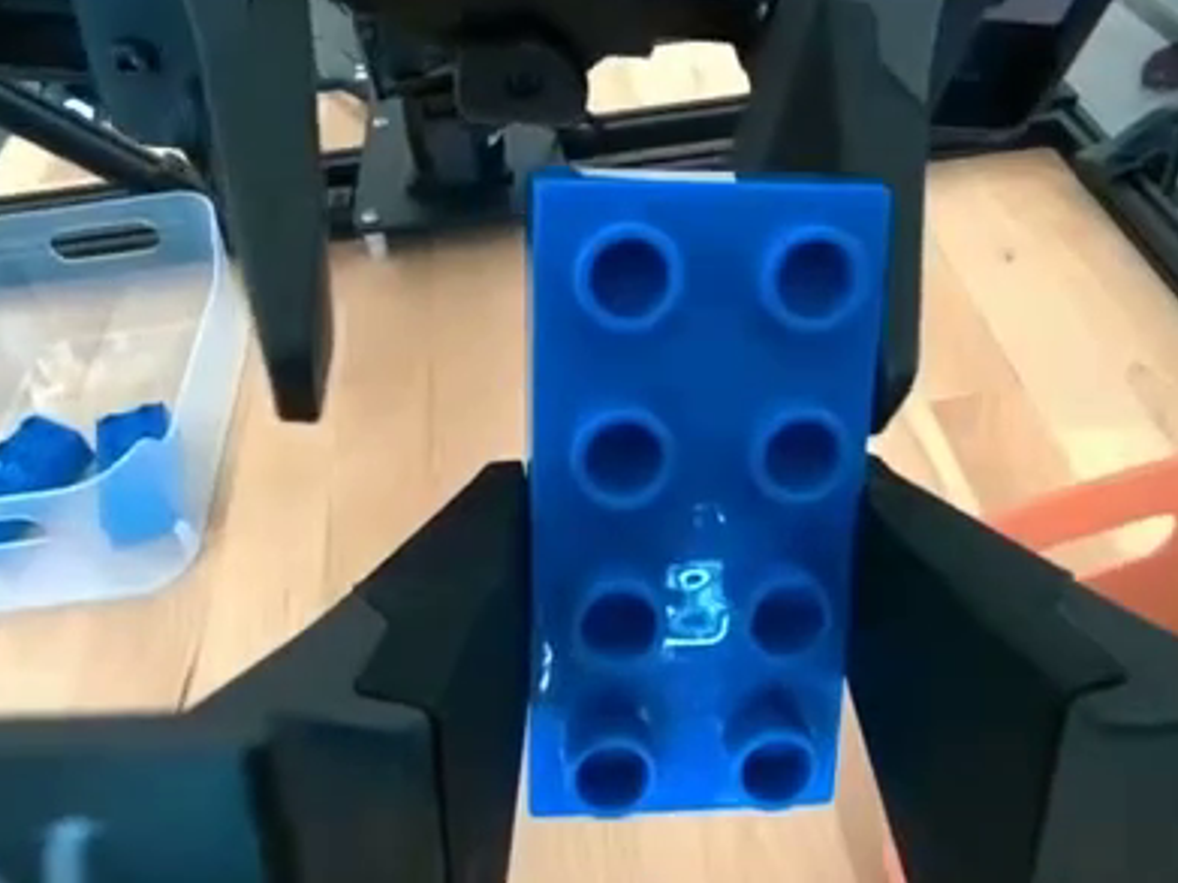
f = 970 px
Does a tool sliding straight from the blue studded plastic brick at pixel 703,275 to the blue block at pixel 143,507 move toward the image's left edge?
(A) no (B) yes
(B)
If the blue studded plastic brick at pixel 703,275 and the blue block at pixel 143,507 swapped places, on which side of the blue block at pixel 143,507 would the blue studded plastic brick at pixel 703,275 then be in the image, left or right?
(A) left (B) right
(A)
